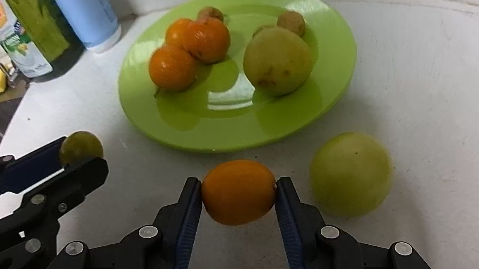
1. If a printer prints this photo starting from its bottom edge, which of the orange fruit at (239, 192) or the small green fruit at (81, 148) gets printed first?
the orange fruit
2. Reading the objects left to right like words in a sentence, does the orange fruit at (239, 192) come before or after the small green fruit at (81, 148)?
after
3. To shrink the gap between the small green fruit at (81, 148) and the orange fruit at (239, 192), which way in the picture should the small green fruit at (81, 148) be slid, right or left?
right
